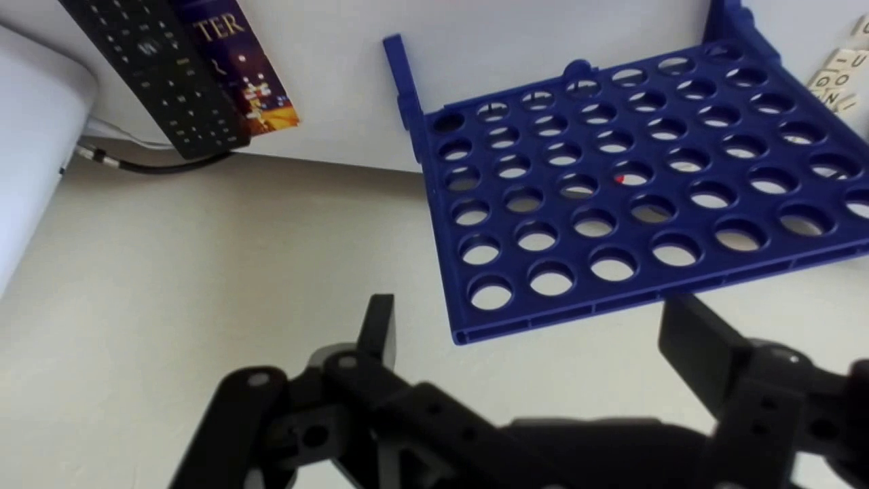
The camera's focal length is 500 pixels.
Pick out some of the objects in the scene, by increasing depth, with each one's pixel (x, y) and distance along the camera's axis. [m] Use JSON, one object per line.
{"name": "blue connect four grid", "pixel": [586, 191], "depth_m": 0.287}
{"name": "black remote control", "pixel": [144, 41], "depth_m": 0.314}
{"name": "purple book", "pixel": [220, 32], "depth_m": 0.342}
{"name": "black cable", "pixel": [98, 155], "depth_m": 0.402}

